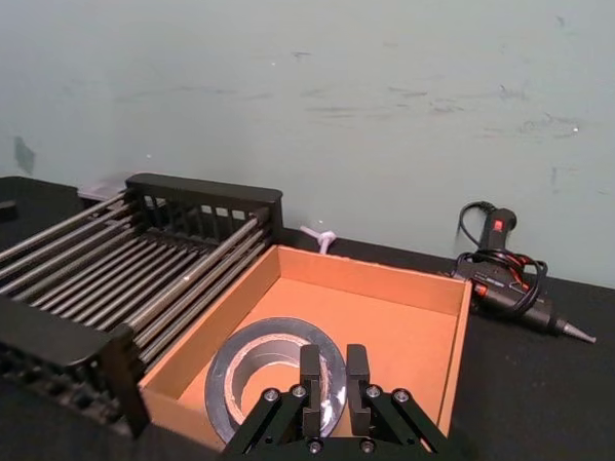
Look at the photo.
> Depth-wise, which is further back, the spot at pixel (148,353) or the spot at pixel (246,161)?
The spot at pixel (246,161)
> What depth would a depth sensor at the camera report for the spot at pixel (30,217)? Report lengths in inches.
25.7 inches
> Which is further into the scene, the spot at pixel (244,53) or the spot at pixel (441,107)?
The spot at pixel (244,53)
